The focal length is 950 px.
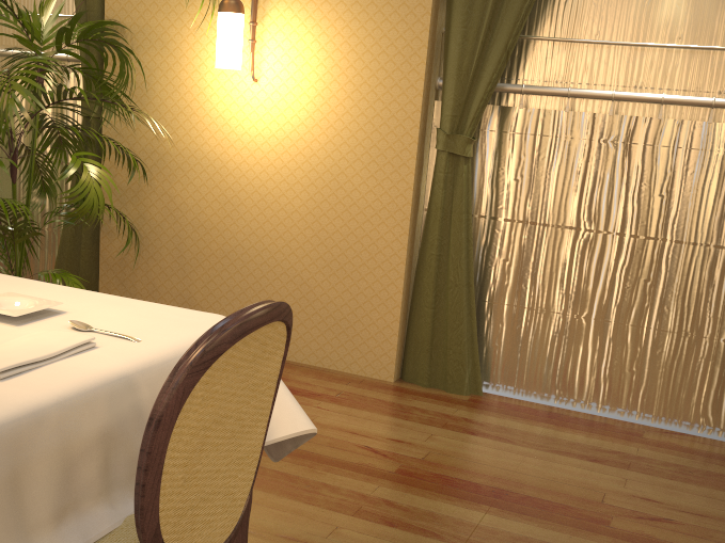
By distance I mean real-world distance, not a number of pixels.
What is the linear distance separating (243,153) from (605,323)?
1789 millimetres

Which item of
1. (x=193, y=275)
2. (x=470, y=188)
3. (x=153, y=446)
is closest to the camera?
(x=153, y=446)

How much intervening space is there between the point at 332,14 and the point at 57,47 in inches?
46.5

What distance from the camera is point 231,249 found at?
4517mm

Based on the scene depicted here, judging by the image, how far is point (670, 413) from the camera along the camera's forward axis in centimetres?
405

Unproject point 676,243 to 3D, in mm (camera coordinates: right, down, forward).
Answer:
(1264, -109, 3949)

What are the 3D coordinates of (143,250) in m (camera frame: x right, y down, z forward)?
(-1.10, -0.11, 4.71)

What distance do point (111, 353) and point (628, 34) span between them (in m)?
2.86

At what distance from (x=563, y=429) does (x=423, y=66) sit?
1.61m

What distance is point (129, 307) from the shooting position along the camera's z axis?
7.18ft

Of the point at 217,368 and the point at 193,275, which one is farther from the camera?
the point at 193,275

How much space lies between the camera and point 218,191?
14.8 ft

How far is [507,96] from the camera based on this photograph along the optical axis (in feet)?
13.7

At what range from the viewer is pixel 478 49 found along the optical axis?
13.0 feet

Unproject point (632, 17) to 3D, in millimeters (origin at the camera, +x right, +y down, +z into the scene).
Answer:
(1074, -1012, 3940)

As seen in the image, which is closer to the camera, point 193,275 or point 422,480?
point 422,480

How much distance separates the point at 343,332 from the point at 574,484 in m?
1.40

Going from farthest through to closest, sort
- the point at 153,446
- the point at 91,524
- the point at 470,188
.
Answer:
1. the point at 470,188
2. the point at 91,524
3. the point at 153,446

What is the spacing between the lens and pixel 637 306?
404 cm

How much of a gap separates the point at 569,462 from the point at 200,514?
7.46ft

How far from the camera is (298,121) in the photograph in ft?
14.1

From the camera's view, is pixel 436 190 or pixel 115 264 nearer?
pixel 436 190

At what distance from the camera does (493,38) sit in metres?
3.95
